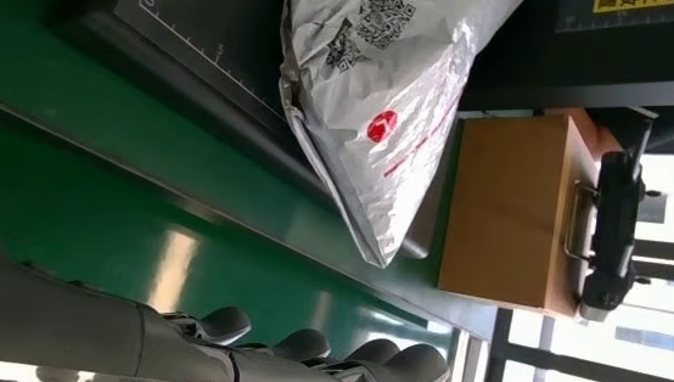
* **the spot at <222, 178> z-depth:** 320mm.
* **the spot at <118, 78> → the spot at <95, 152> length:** 39mm.
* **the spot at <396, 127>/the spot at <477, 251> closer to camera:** The spot at <396, 127>.
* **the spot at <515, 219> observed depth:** 581mm.
